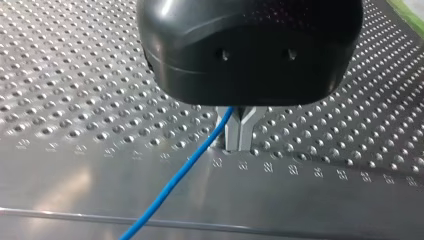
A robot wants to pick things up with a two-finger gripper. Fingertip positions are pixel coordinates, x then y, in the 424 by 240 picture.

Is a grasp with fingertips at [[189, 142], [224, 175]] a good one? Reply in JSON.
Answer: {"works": true}

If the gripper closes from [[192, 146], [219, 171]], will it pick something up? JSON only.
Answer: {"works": true}

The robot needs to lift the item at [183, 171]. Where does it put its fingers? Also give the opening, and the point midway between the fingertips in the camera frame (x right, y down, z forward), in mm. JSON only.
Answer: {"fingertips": [[193, 148], [220, 170]], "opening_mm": 25, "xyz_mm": [-6, 19, 197]}

